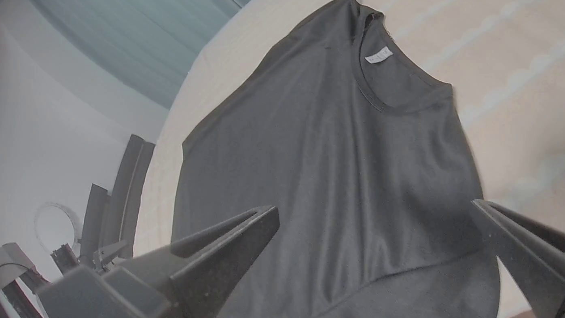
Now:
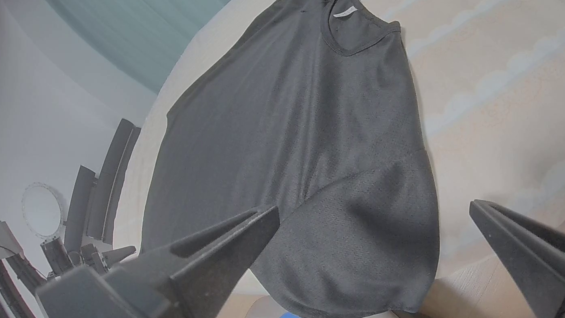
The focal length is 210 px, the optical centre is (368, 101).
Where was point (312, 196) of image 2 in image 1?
[376, 278]
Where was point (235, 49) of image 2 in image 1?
[252, 82]
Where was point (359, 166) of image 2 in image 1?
[425, 253]
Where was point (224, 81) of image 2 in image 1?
[244, 120]
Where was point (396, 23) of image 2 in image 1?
[446, 82]
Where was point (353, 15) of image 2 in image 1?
[389, 60]
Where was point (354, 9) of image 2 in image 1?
[388, 52]
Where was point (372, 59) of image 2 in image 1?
[424, 126]
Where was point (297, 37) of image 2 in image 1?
[325, 80]
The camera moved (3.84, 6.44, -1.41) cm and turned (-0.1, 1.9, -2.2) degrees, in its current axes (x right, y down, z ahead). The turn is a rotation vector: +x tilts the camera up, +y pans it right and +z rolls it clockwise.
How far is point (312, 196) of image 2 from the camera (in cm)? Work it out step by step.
Same point in image 1: (376, 278)
Lens distortion: too large to triangulate
Depth by eye ≈ 14.5 cm
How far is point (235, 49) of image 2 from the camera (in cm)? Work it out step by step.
Same point in image 1: (252, 82)
Lens distortion: too large to triangulate
Depth by eye ≈ 41.1 cm
